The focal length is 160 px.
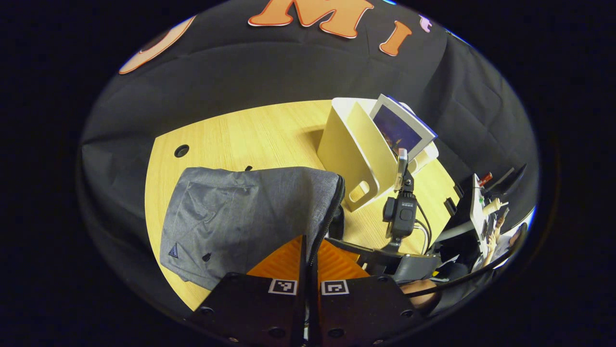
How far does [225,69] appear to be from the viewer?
306mm

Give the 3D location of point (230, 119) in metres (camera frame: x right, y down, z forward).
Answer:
(-0.275, -0.233, 0.472)

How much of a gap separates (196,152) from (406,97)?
3.682 ft

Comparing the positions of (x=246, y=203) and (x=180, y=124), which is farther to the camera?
(x=180, y=124)

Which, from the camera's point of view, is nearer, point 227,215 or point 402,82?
point 227,215

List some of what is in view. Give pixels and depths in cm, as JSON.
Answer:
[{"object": "wooden table", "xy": [250, 135], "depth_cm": 44.7}, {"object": "bookshelf", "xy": [346, 149], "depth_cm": 31.5}]

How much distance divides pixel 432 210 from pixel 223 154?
70.9 cm

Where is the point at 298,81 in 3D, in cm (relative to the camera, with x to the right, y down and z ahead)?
(-3.0, -40.8, 48.0)

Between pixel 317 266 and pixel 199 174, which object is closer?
pixel 317 266

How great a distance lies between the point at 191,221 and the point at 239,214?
0.388ft

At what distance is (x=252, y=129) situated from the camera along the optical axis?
18.11 inches

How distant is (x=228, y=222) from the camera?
0.887ft

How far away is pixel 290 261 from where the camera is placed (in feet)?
0.31

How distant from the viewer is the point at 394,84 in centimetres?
61.2

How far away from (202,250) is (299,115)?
1.840ft

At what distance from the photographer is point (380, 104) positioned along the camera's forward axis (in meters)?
0.31

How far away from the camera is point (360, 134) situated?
0.37 m

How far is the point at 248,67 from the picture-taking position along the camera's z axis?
1.113ft
